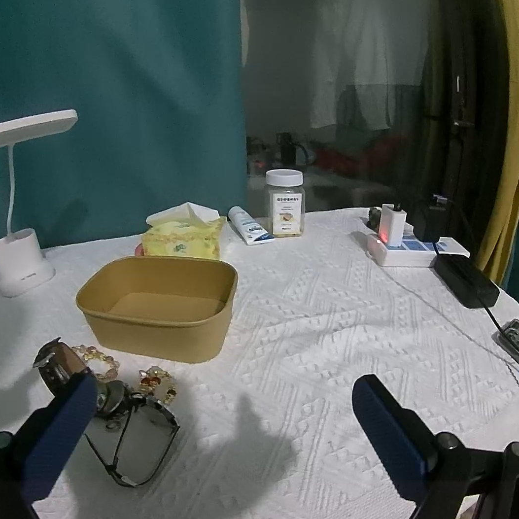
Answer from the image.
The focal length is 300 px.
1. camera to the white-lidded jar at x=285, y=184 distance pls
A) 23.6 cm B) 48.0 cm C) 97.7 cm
B)
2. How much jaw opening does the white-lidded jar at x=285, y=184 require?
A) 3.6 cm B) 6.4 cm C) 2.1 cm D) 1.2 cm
B)
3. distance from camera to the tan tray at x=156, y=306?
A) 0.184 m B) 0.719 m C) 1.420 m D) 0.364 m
D)
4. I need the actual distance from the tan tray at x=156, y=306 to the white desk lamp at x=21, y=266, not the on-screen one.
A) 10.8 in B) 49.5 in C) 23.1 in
A)
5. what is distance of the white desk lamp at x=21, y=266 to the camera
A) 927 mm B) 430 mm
B)
